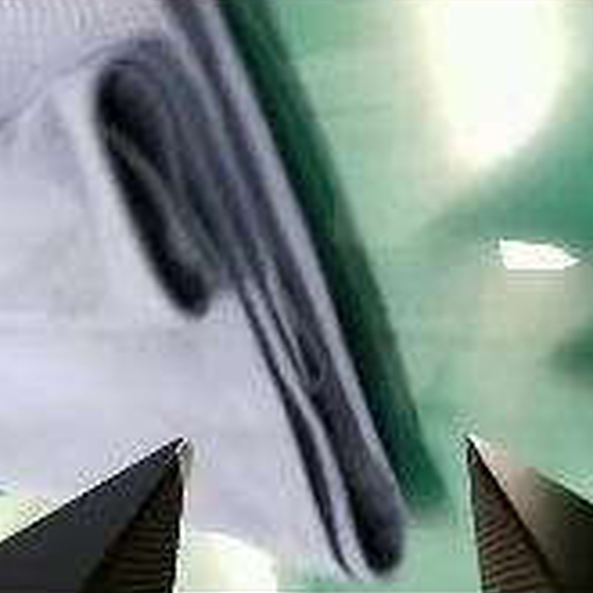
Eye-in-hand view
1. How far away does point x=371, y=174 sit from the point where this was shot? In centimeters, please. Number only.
17.7
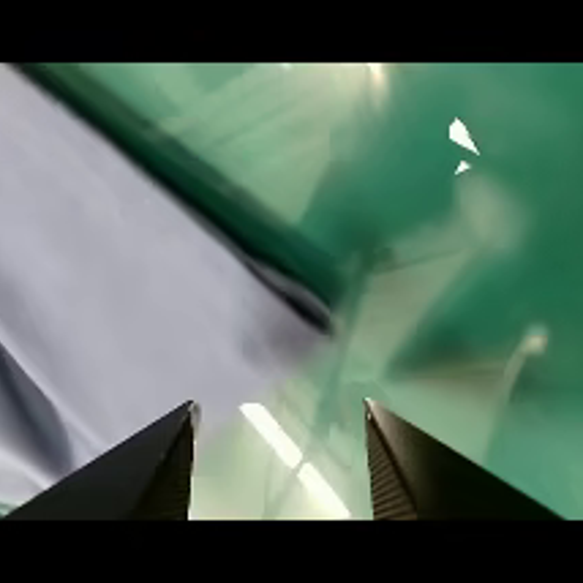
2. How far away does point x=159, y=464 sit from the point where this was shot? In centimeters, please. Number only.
12.8
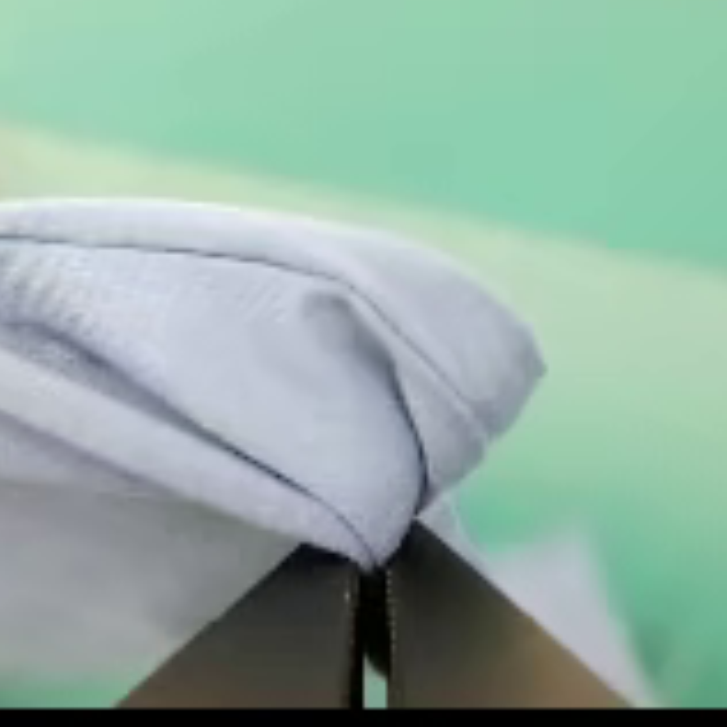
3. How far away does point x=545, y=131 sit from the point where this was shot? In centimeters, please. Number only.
77.6
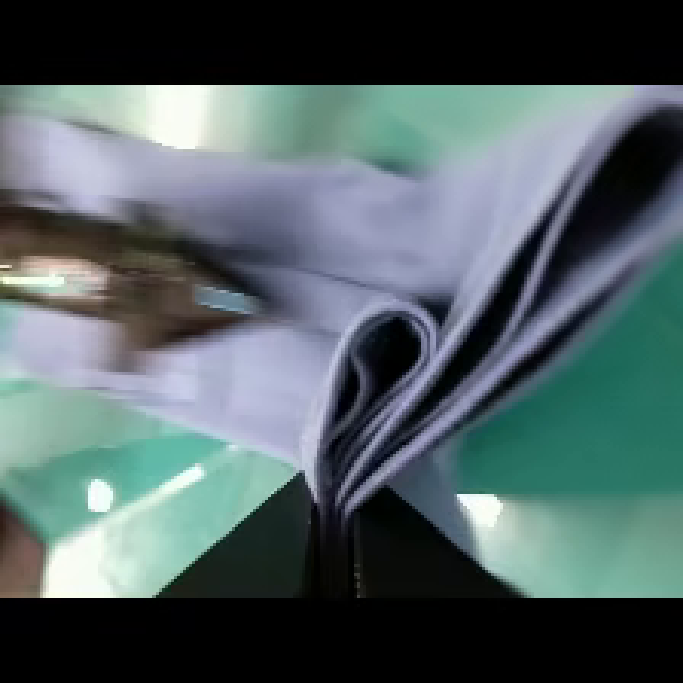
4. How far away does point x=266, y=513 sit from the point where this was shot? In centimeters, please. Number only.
13.5
